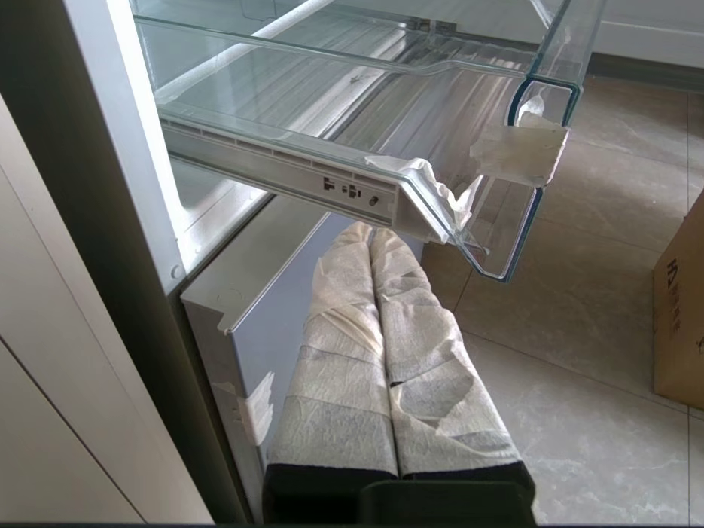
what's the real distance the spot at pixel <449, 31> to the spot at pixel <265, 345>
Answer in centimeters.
Roughly 51.5 centimetres.
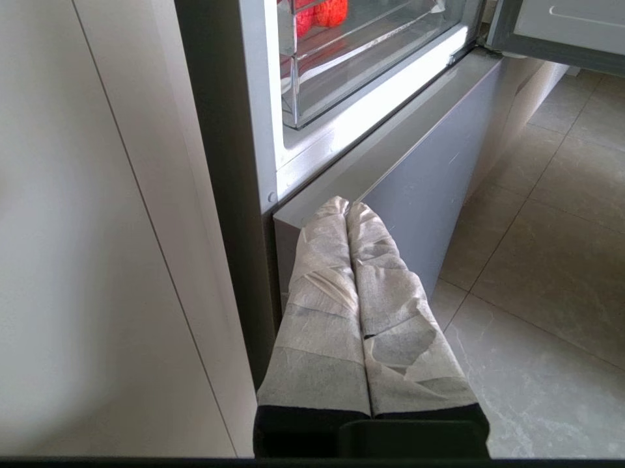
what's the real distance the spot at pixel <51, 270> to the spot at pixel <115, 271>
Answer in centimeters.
Roughly 5.1 centimetres.
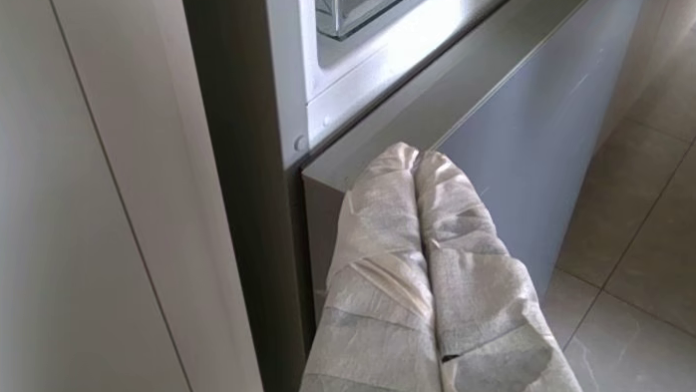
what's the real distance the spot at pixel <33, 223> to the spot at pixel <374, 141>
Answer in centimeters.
Roughly 22.3 centimetres.
